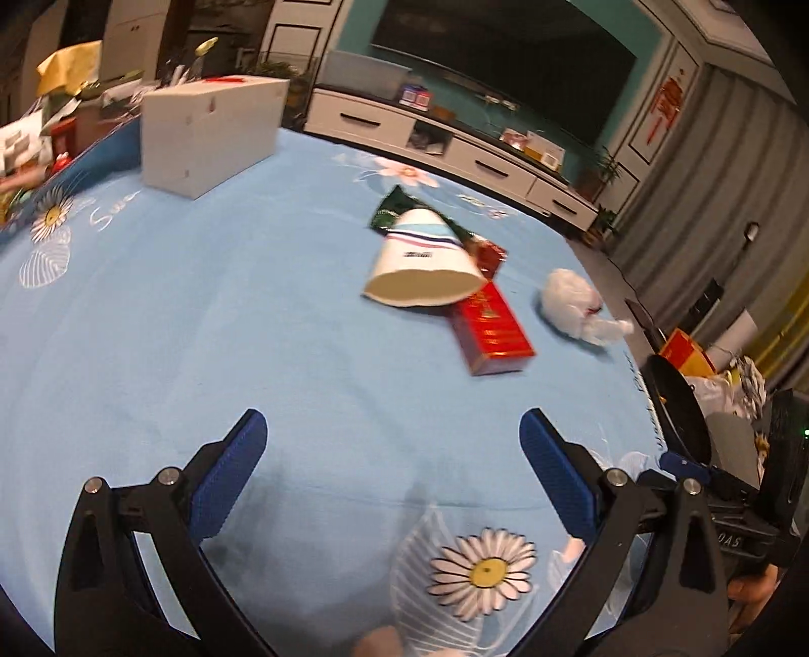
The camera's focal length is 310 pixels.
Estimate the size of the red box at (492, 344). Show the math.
Physical size ≈ 6.8 cm
Edges: (466, 298), (508, 371)
Size in the image = √((508 - 466)² + (371 - 298)²) = 84 px
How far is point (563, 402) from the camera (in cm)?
24.1
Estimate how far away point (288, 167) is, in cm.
36.7
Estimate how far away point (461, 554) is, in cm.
13.6
